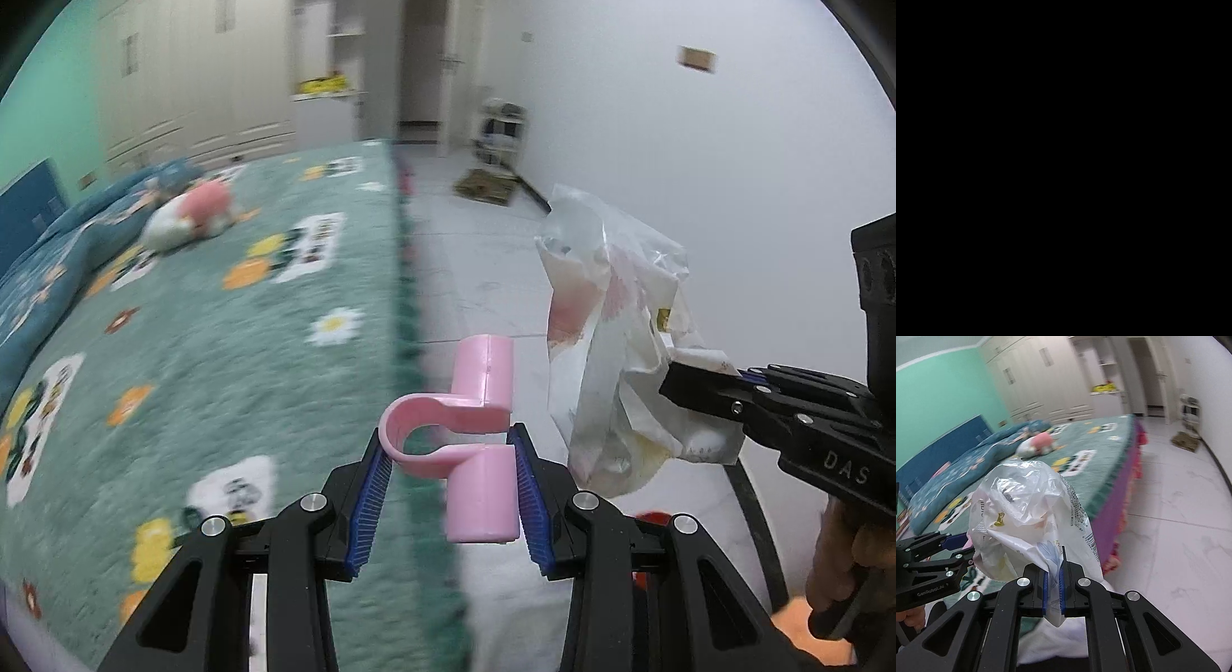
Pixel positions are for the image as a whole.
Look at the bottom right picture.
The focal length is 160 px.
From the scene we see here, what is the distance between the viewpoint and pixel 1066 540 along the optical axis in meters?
0.110

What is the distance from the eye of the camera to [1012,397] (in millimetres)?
2291

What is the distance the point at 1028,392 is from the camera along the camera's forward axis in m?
2.129

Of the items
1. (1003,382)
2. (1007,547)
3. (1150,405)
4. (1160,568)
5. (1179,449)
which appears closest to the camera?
(1007,547)

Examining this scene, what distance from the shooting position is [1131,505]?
43.16 inches

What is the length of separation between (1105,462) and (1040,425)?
1126mm

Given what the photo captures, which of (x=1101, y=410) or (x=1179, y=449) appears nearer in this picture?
(x=1179, y=449)

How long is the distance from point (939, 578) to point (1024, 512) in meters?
0.085

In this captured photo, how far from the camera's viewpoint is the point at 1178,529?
823 mm

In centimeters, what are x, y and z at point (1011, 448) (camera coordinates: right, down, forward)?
(-42.8, -46.3, 121.4)

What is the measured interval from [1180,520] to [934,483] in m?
2.110

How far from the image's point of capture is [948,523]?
671 millimetres

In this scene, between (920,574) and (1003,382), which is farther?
(1003,382)

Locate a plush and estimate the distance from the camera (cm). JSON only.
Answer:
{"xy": [1037, 443], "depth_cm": 89.2}

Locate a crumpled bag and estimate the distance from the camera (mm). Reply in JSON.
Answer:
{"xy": [1030, 517], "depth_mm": 103}

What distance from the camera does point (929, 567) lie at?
0.092 m

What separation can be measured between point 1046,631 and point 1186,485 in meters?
1.442

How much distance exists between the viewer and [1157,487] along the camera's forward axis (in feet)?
3.819

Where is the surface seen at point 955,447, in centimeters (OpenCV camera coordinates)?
(-154.9, -84.7, 181.6)
